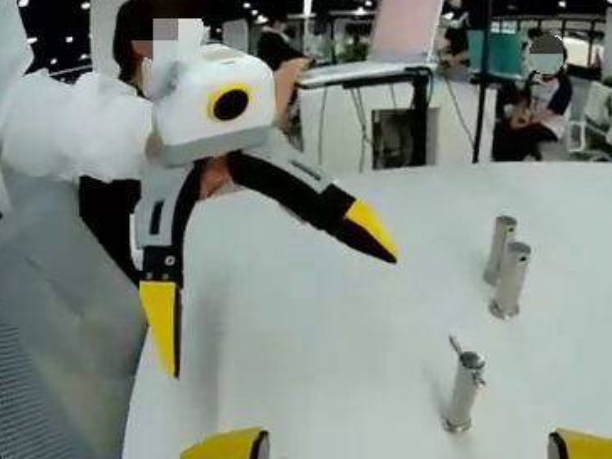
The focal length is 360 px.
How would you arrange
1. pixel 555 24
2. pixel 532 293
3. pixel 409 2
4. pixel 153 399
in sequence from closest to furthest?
pixel 153 399, pixel 532 293, pixel 409 2, pixel 555 24

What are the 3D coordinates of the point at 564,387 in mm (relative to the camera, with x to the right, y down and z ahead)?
(176, 108, 181)

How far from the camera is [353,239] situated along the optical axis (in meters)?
0.242

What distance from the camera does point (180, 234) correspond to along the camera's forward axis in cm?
20.4

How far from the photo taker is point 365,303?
30.1cm

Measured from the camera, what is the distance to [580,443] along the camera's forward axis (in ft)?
0.214

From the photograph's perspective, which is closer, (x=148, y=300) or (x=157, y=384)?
(x=148, y=300)

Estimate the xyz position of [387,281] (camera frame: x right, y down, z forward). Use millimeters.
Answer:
(76, 48, 324)

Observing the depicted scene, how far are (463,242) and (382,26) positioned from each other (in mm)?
694

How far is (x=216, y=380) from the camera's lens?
247 mm

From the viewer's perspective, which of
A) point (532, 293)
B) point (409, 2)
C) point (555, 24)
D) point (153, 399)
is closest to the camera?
point (153, 399)

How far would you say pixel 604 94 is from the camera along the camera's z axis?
6.884 ft

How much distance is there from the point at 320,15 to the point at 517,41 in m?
3.980

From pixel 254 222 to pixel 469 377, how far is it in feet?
1.201

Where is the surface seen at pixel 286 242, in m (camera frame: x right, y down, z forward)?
(-0.023, 0.015, 0.414)

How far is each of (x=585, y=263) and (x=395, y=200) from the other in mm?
264

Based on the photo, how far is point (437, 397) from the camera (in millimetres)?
203

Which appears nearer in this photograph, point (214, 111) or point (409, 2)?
point (214, 111)

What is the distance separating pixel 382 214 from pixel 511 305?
22.6cm

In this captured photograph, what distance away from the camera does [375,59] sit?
82.4 centimetres

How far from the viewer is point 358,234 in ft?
0.782

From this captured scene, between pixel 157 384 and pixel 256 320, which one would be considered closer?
pixel 157 384

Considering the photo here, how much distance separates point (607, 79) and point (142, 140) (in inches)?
167.56
